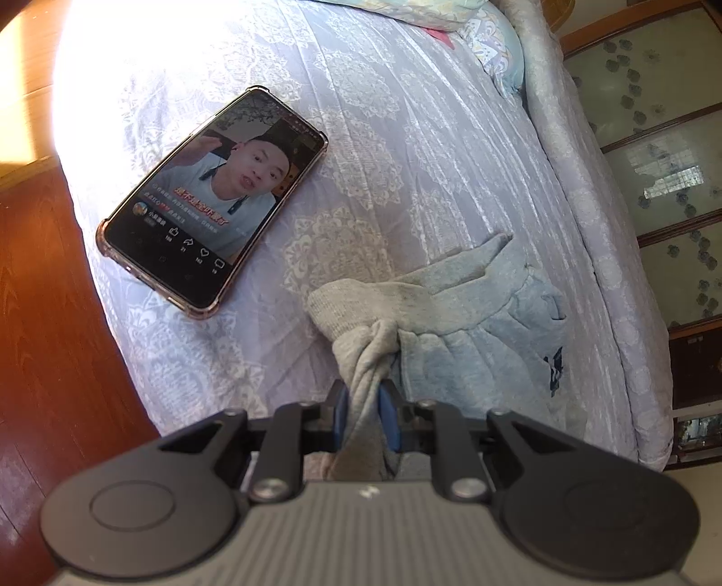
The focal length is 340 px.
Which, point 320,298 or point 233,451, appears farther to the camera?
point 320,298

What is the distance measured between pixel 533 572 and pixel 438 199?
34.0cm

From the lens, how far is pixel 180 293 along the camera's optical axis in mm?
147

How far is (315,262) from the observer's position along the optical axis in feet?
0.705

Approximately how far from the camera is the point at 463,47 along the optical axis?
573 millimetres

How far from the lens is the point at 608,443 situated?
0.629 meters

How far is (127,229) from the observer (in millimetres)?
133

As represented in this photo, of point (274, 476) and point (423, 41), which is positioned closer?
point (274, 476)

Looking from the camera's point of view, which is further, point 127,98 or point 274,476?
point 127,98

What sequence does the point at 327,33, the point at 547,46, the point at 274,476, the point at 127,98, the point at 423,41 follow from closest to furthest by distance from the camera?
1. the point at 274,476
2. the point at 127,98
3. the point at 327,33
4. the point at 423,41
5. the point at 547,46

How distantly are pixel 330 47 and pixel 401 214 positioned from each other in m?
0.217

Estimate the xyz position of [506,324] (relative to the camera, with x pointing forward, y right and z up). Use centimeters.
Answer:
(30.8, 13.4, -1.4)

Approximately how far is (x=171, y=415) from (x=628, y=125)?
2427 millimetres

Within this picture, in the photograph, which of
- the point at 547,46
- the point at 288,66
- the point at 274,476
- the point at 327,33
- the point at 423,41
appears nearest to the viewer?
the point at 274,476

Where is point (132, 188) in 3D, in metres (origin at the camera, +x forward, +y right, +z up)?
(0.144, -0.131, 0.067)

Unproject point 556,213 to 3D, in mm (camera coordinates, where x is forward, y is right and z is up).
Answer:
(629, 406, 209)

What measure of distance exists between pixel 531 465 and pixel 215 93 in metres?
0.269

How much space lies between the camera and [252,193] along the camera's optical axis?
0.603ft

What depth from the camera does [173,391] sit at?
0.482ft

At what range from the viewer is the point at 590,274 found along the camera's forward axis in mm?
752

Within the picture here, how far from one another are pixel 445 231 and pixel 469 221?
55 millimetres

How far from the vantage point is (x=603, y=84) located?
1343 mm

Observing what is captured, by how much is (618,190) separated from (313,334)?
1.571 meters
